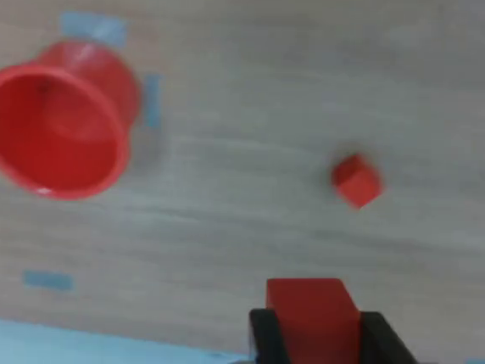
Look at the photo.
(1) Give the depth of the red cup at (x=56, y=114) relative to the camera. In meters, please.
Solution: 0.381 meters.
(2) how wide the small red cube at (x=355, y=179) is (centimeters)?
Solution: 3.5 centimeters.
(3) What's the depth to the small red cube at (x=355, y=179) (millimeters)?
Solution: 368 millimeters.
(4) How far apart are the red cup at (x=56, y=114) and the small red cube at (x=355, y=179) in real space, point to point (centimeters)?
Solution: 22.1 centimeters.
